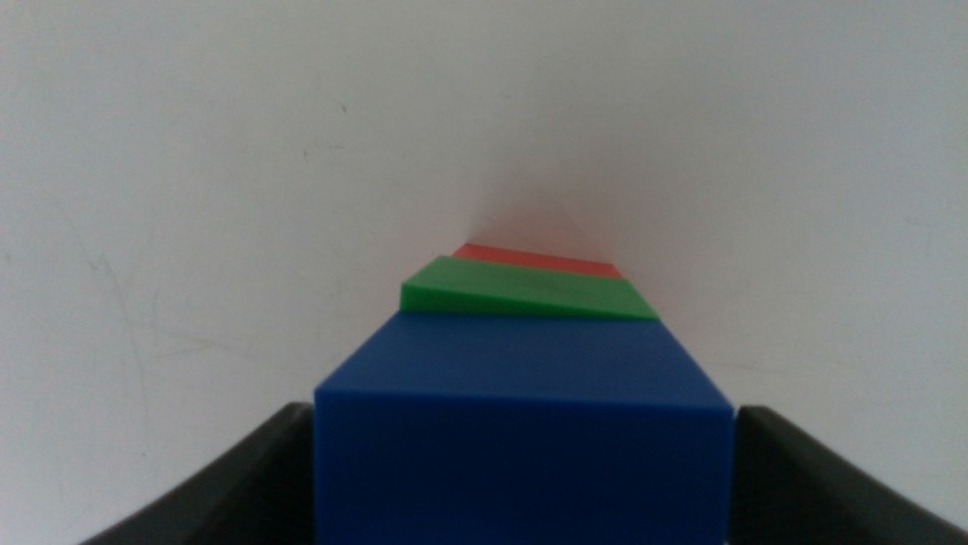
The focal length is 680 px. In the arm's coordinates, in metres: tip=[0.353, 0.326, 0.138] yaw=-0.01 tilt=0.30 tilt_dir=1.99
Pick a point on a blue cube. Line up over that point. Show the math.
Blue cube: at (521, 439)
Where the gripper would land: (522, 453)
Offset right in the image ≈ 0.002 m
Offset up in the image ≈ 0.010 m
Image right, in the arm's axes = (cos(yaw), sin(yaw)) = (cos(-0.01), sin(-0.01)) = (1.000, -0.010)
Image up, in the arm's axes = (-sin(yaw), cos(yaw)) = (0.010, 1.000)
Move = offset right × image right + offset up × image up = 0.002 × (1.000, -0.010) + 0.010 × (0.010, 1.000) = (0.002, 0.010) m
Goal = tip + move = (0.353, 0.326) + (0.002, 0.010) = (0.355, 0.336) m
Length of the move = √(0.002² + 0.010²) = 0.010 m
Lined up already (within 0.02 m)? 0.010 < 0.02, so yes
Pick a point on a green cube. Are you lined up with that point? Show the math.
Green cube: at (528, 291)
Where the gripper would land: (522, 453)
Offset right in the image ≈ -0.002 m
Offset up in the image ≈ 0.023 m
Image right, in the arm's axes = (cos(yaw), sin(yaw)) = (cos(-0.01), sin(-0.01)) = (1.000, -0.010)
Image up, in the arm's axes = (-sin(yaw), cos(yaw)) = (0.010, 1.000)
Move = offset right × image right + offset up × image up = -0.002 × (1.000, -0.010) + 0.023 × (0.010, 1.000) = (-0.002, 0.023) m
Goal = tip + move = (0.353, 0.326) + (-0.002, 0.023) = (0.351, 0.349) m
Length of the move = √((-0.002)² + 0.023²) = 0.023 m
Lined up (within 0.02 m)? 0.023 ≥ 0.02, so no
